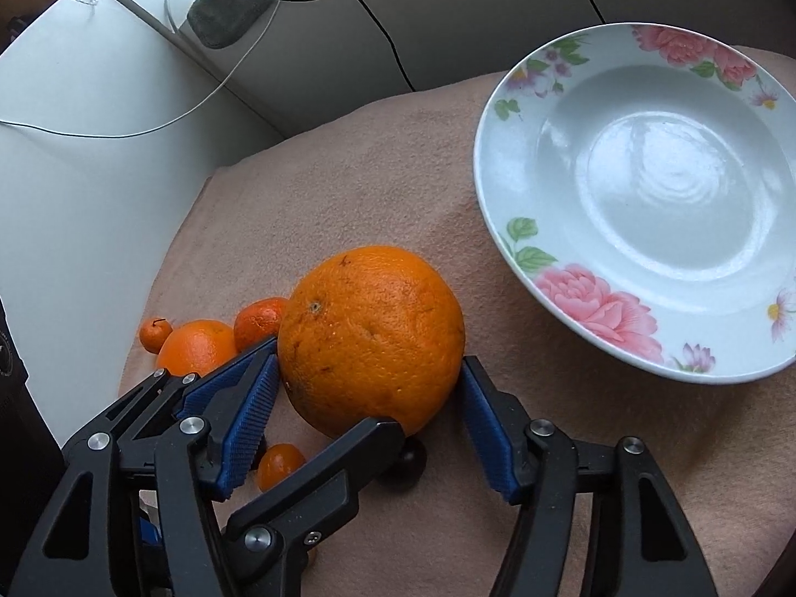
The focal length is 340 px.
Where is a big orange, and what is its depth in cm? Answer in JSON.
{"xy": [372, 332], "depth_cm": 9.4}
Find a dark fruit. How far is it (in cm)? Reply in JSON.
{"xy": [410, 461], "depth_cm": 10.7}
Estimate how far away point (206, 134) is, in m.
0.420
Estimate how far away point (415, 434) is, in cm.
12.4
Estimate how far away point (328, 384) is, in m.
0.094
